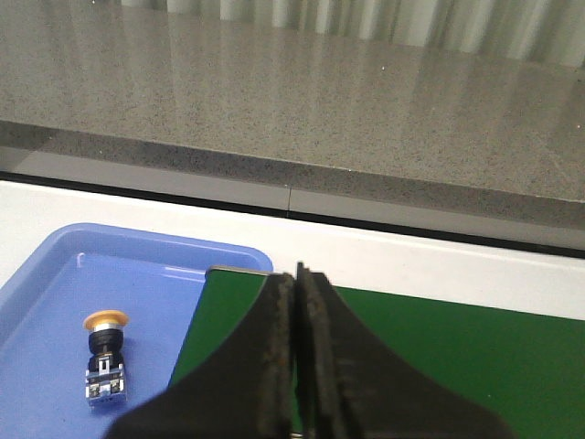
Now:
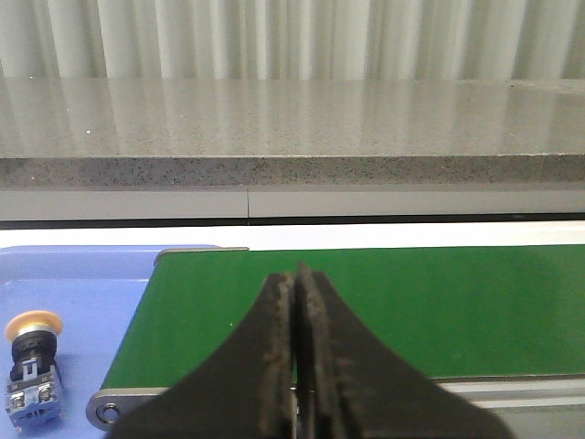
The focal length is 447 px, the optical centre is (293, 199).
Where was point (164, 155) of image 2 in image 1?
[220, 150]
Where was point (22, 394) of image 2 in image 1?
[98, 386]
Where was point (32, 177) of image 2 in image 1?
[100, 151]
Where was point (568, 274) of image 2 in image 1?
[560, 354]
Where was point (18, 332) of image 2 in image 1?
[94, 327]
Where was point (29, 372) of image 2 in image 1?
[104, 368]
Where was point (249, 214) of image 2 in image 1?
[289, 207]
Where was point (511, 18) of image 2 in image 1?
out of view
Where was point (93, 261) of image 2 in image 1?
[151, 248]
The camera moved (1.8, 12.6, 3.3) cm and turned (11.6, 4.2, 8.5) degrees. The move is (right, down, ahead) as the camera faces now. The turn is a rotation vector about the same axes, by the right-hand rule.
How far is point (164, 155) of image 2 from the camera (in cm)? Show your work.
In image 1: (220, 150)
Lens distortion: small
Without the rotation = (220, 150) rotated by (-11.6, -4.2, -8.5) degrees = (186, 254)
Parallax in y = 254 − 155 = 99 px
Pixels from centre = 254 − 199 = 55 px
Depth = (focal length × move down − pixels from centre × move ahead) / parallax = (447 × 12.6 − 55 × 3.3) / 99 = (5632.2 − 181.5) / 99 = 5450.7 / 99 = 55.1 cm
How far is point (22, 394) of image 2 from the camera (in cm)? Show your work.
In image 1: (98, 386)
Lens distortion: small
Without the rotation = (98, 386) rotated by (-11.6, -4.2, -8.5) degrees = (72, 549)
Parallax in y = 549 − 394 = 155 px
Pixels from centre = 549 − 199 = 350 px
Depth = (focal length × move down − pixels from centre × move ahead) / parallax = (447 × 12.6 − 350 × 3.3) / 155 = (5632.2 − 1155) / 155 = 4477.2 / 155 = 28.9 cm
